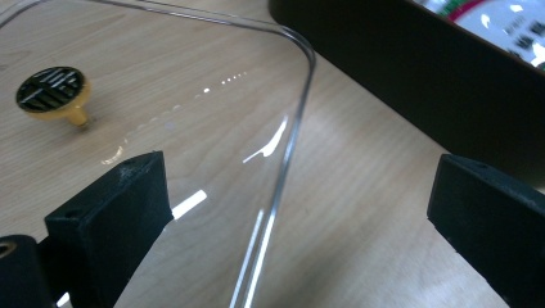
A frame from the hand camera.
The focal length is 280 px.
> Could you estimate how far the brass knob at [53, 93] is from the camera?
The brass knob at [53, 93] sits about 14.0 cm away.
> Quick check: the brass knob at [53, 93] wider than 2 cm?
Yep
